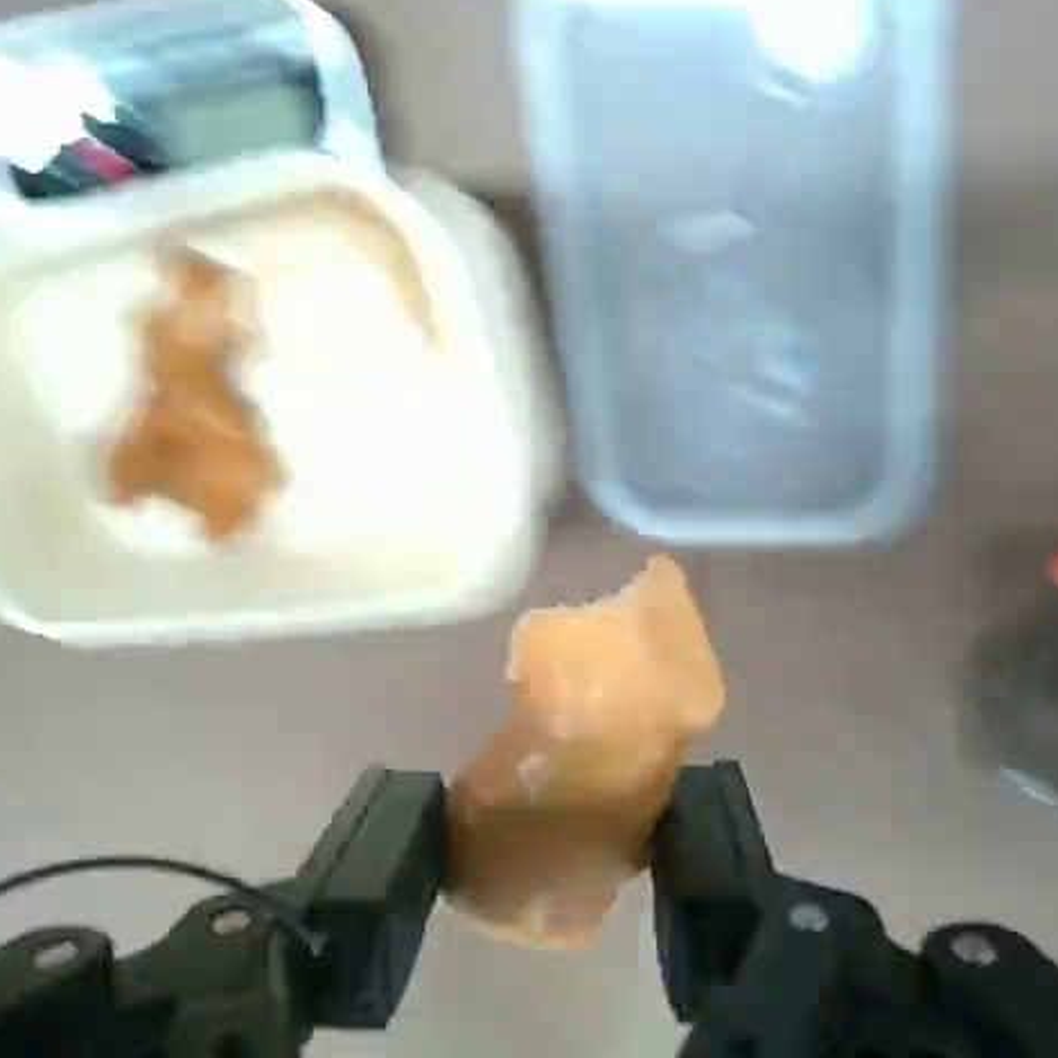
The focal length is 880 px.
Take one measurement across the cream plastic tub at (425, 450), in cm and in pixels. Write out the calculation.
Actual span ≈ 12.9 cm
Edges: (201, 172), (237, 638)
Apparent span = sqrt((237 - 201)^2 + (638 - 172)^2) = 467 px
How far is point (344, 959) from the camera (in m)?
0.101
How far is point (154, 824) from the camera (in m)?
0.472
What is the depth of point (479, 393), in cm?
20.6
